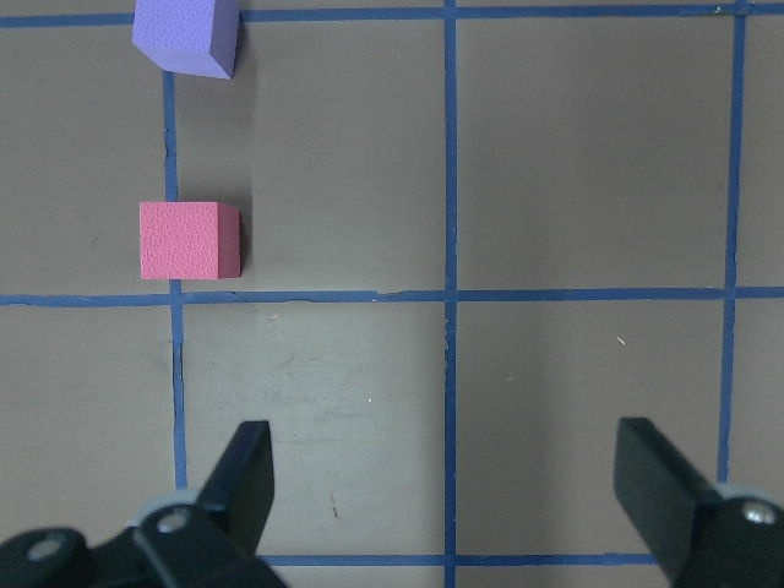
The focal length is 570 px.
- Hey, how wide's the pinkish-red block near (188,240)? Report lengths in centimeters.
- ~7.8 cm
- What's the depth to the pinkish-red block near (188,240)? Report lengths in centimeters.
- ~43.9 cm
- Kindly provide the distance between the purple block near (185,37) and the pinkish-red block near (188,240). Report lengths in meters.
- ~0.150 m
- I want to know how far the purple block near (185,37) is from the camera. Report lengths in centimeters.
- ~42.3 cm
